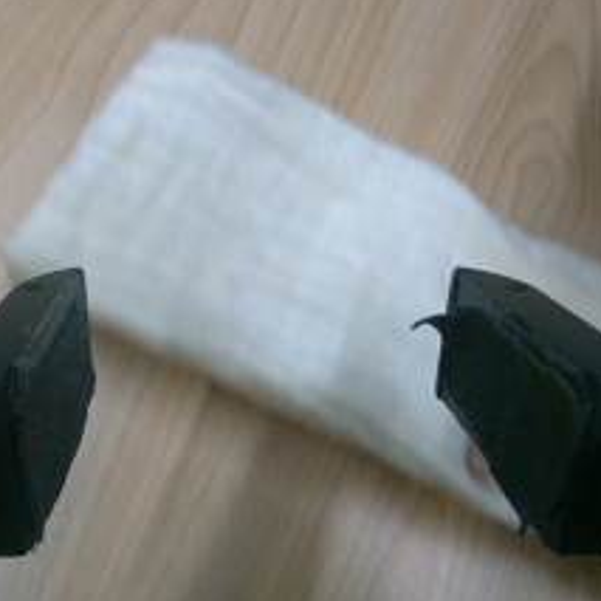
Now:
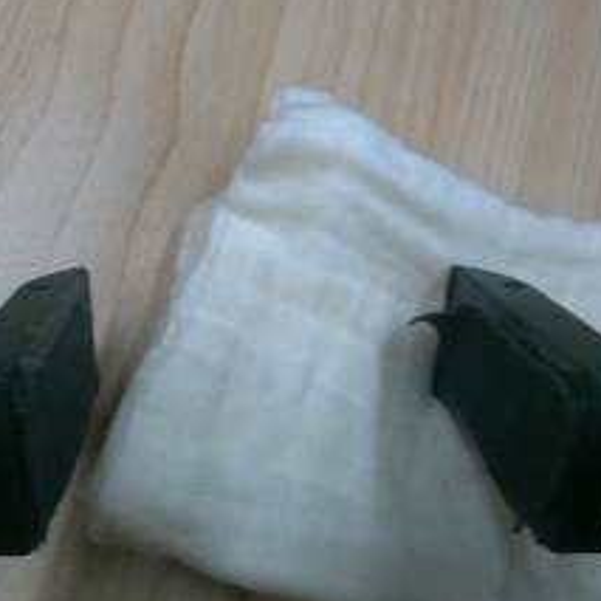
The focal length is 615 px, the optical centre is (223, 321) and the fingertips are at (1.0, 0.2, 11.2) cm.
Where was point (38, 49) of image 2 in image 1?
[46, 72]
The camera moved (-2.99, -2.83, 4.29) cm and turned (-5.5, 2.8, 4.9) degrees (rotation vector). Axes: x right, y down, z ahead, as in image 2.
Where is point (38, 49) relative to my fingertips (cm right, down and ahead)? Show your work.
Match in image 1: (46, 72)
Lens distortion: small
With the camera's turn undone = (46, 72) rotated by (5.5, -2.8, -4.9) degrees = (-20, 14)
Disparity in x = -20 − 38 = -58 px
Pixels from centre = -20 − 223 = -243 px
Depth = (focal length × move right − pixels from centre × move ahead) / disparity = (615 × (-2.99) − (-243) × 4.29) / (-58) = (-1838.85 − (-1042.47)) / (-58) = -796.38 / (-58) = 13.7 cm
Right of the camera = (x − centre x) × depth / focal length = (38 − 223) × 13.7 / 615 = -4.1 cm
Down from the camera = (y − centre y) × depth / focal length = (49 − 321) × 13.7 / 615 = -6.1 cm
Offset = (right, down, depth) − fingertips = (-4.1, -6.1, 13.7) − (1.0, 0.2, 11.2) = (-5.1, -6.3, 2.5) cm
Would closing now pinch that exact spot? no
